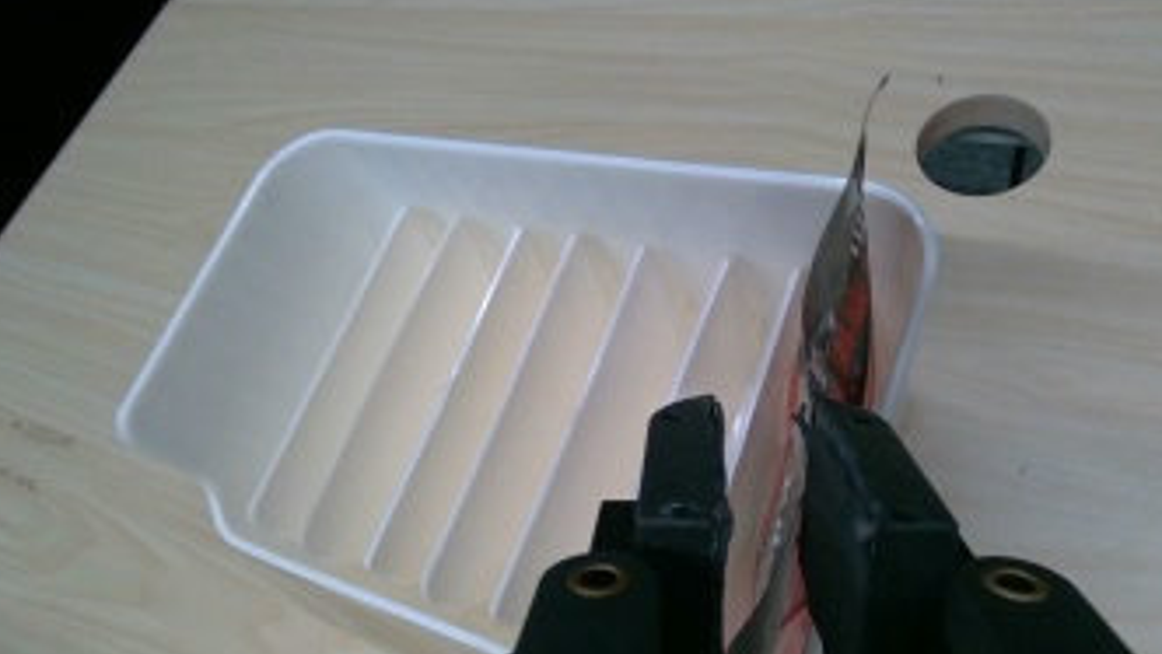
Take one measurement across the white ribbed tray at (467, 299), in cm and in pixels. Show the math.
Actual size ≈ 15.0 cm
Edge pixels: (448, 634), (496, 143)
Size in the image = √((496 - 448)² + (634 - 143)²) = 493 px
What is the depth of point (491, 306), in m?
0.25
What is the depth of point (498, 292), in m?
0.26
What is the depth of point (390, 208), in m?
0.29
